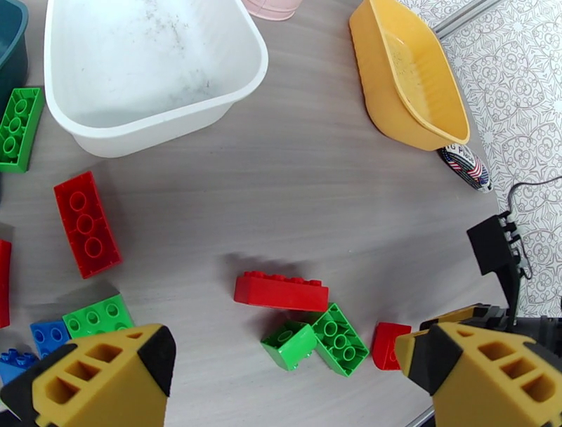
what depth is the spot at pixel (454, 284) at Around 366mm.
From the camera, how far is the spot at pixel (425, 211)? Around 359mm.
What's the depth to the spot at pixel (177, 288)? Around 195mm.
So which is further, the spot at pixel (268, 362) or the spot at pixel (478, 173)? The spot at pixel (478, 173).
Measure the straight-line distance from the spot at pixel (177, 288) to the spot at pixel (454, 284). Around 366mm.
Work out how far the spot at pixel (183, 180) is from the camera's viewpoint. Around 215mm.
